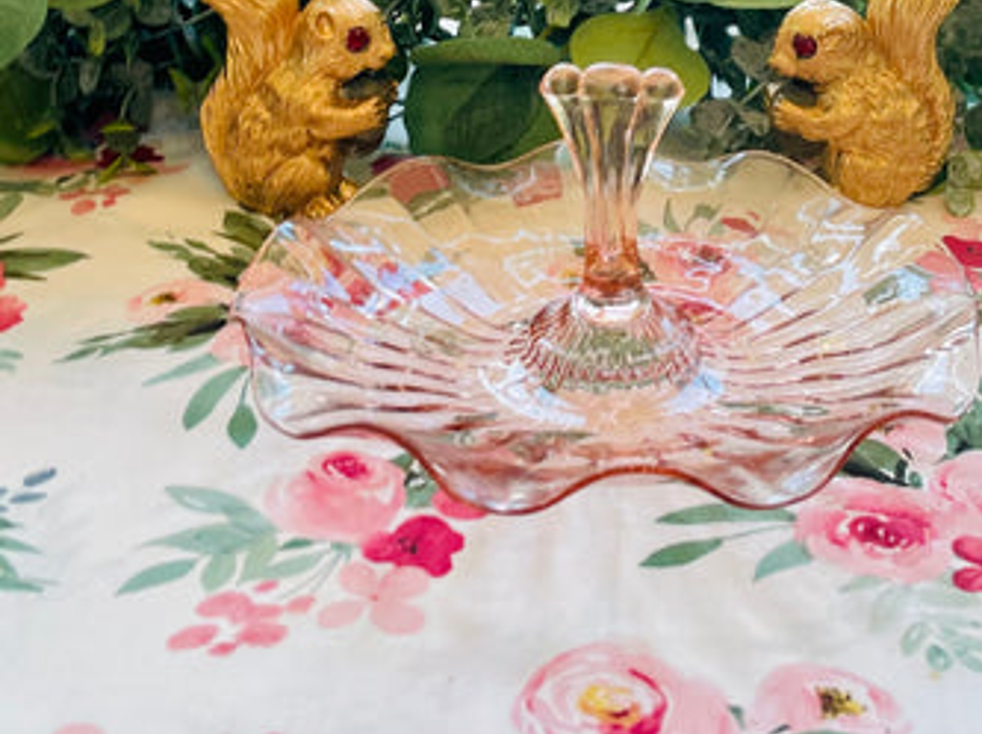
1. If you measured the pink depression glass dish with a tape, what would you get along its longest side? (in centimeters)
~25.5 cm.
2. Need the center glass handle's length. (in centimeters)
~11.1 cm.
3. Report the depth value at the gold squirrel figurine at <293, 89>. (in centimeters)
~105.3 cm.
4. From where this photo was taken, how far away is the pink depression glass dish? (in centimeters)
~91.8 cm.
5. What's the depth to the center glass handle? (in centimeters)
~92.1 cm.
